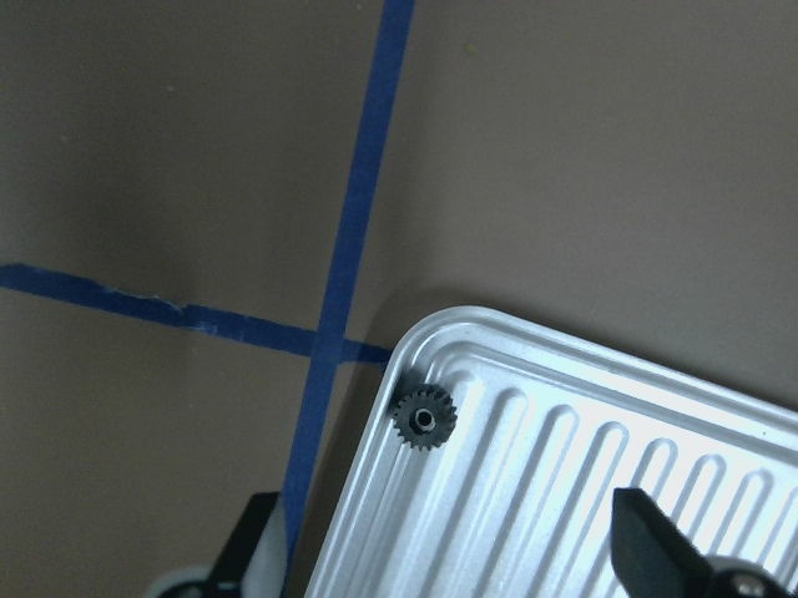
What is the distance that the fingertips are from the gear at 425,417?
49 millimeters

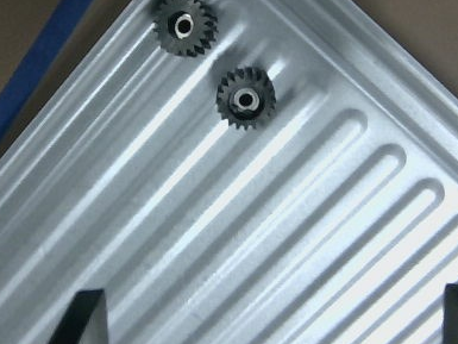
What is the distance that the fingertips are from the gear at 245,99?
73 millimeters

